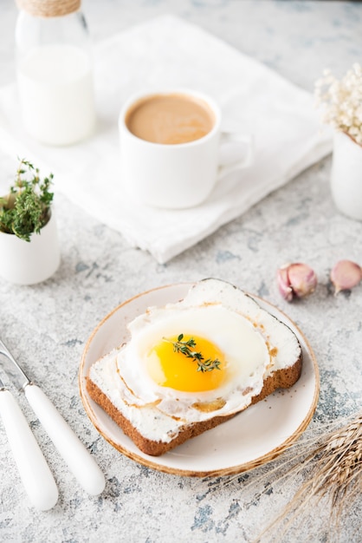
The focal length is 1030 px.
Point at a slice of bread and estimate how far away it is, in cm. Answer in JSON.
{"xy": [164, 413], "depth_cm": 71.1}
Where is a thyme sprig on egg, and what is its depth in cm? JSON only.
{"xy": [193, 354], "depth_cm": 72.0}
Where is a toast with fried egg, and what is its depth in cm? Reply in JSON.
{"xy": [194, 366], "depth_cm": 71.8}
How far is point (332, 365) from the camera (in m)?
0.80
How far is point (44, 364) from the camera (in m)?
0.80
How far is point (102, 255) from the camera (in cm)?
89.4
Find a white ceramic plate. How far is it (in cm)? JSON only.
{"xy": [226, 437], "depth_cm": 72.6}
